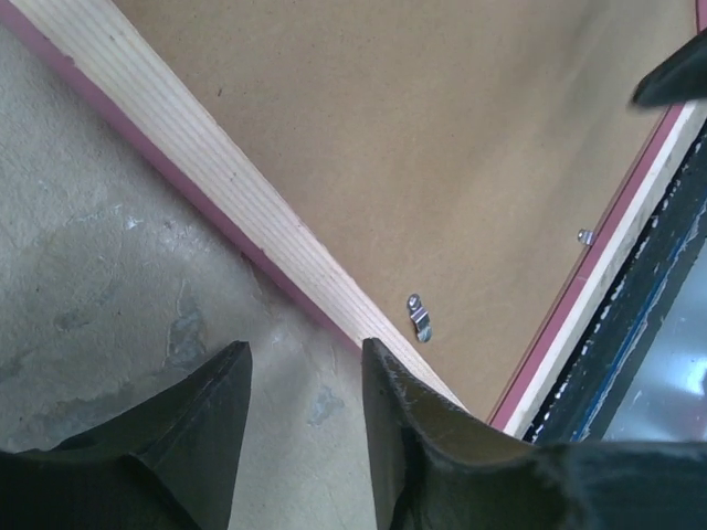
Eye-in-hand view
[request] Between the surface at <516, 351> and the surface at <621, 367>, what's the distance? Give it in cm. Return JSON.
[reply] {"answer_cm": 19}
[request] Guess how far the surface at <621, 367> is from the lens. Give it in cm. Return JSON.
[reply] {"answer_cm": 40}
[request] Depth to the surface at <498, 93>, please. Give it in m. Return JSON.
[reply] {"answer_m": 0.21}
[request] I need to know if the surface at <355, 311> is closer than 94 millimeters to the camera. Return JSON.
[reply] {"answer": false}
